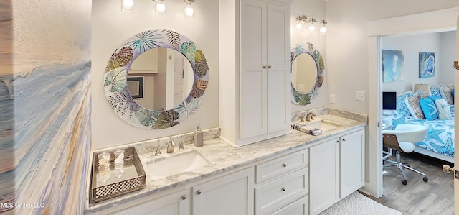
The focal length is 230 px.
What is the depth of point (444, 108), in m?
4.04
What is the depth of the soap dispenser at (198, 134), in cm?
200.0
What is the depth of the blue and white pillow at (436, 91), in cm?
493.6
